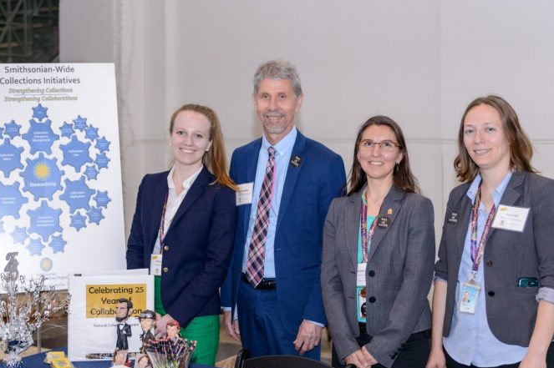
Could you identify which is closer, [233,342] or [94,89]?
[94,89]

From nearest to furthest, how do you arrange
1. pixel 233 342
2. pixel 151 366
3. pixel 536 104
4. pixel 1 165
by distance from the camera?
pixel 151 366, pixel 1 165, pixel 536 104, pixel 233 342

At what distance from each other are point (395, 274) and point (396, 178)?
0.40 meters

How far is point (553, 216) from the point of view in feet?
7.34

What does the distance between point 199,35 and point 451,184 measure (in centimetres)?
271

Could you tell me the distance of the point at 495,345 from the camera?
7.55ft

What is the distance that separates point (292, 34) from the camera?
5774mm

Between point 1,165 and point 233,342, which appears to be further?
point 233,342

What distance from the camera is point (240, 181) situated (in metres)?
3.08

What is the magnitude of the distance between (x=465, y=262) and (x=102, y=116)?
2298mm

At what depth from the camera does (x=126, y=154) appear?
6.38 m

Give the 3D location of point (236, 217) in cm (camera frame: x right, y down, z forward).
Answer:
(-17, 15, 294)

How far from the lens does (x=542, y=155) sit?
189 inches

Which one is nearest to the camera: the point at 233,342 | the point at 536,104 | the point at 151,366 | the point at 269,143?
the point at 151,366

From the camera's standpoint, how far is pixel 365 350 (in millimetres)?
2501

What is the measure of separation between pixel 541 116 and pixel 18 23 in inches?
400

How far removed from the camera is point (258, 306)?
2.86m

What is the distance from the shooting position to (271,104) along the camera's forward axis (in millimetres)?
2871

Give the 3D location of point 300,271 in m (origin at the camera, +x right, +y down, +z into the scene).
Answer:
(0.10, 0.37, 2.85)

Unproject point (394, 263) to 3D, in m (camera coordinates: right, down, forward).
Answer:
(0.45, 0.30, 2.57)

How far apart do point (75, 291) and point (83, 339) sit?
173 mm

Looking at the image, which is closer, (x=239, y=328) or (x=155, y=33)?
(x=239, y=328)

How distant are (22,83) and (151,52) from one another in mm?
2652
